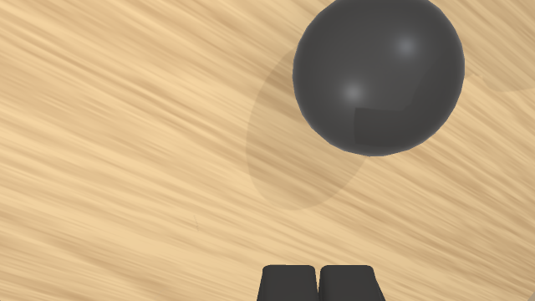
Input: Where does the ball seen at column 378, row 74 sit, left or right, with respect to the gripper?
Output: right
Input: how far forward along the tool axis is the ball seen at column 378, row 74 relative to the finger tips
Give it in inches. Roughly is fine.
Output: 2 inches
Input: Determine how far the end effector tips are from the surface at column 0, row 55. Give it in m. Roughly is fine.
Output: 0.13 metres
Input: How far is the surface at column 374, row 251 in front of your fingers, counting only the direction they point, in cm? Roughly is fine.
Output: 9 centimetres
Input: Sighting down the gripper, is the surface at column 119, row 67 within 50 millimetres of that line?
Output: nope
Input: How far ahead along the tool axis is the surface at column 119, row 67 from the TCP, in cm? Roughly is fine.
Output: 9 centimetres
